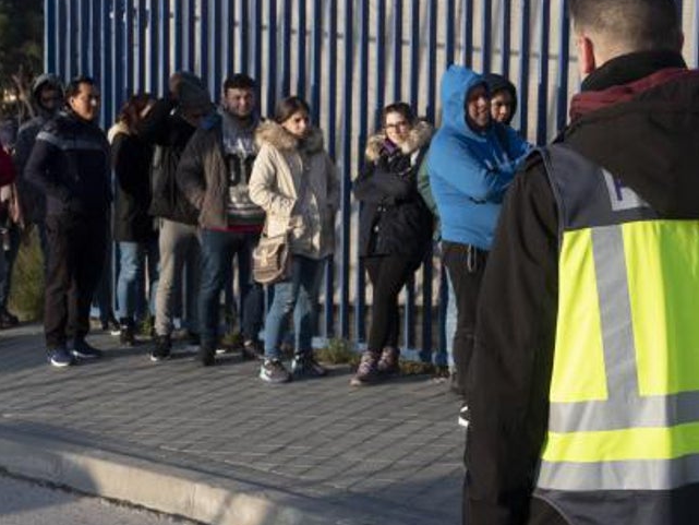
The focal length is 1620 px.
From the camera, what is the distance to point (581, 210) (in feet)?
8.96

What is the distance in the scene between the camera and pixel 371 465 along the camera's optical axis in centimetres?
746

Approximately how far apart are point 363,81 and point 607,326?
7.82 metres

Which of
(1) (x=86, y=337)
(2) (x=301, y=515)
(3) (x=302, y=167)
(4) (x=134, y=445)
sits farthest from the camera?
(1) (x=86, y=337)

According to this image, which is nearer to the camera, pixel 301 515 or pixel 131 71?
pixel 301 515

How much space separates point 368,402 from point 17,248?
476 cm

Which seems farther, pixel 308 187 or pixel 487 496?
pixel 308 187

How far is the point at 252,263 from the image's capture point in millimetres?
10086

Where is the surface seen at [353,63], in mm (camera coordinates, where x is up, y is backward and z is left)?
(1289, -10521, -29)

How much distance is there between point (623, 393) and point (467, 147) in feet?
17.8

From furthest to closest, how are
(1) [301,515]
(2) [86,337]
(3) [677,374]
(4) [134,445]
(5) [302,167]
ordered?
(2) [86,337]
(5) [302,167]
(4) [134,445]
(1) [301,515]
(3) [677,374]

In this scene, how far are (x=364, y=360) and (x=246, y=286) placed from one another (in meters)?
1.51

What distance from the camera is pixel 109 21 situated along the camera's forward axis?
12.6 metres

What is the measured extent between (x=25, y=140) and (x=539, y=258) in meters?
9.39

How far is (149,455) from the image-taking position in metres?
7.72

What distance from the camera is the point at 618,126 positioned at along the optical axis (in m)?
2.75

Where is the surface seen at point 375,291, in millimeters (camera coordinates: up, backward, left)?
(-175, -9606, -156)

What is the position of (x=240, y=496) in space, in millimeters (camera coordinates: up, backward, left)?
(-977, -6810, 455)

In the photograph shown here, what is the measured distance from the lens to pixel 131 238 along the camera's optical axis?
36.6 feet

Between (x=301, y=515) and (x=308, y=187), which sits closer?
(x=301, y=515)

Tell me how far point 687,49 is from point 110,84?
5.13m

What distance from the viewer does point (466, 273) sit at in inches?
324

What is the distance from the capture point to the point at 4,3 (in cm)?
5826
